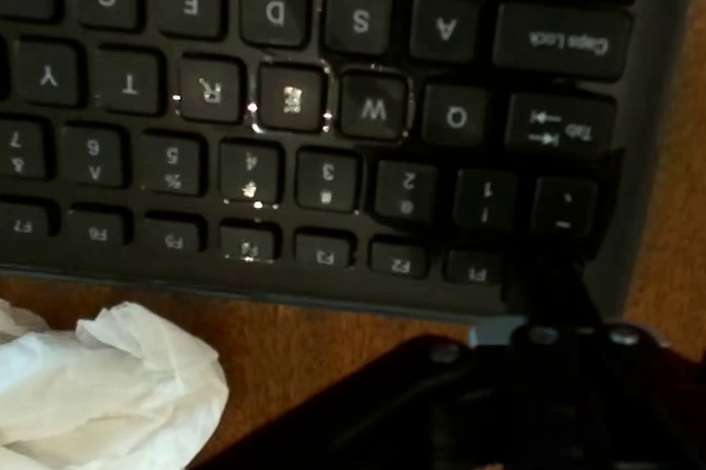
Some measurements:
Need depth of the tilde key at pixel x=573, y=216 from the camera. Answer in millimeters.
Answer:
It's 168 millimeters away.
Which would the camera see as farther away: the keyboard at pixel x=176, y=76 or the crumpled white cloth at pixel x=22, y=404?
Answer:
The crumpled white cloth is further away.
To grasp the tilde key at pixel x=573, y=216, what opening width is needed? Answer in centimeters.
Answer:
Best guess: 1.4 centimeters.
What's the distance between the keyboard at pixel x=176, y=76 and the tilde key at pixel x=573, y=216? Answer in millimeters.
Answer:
98 millimeters
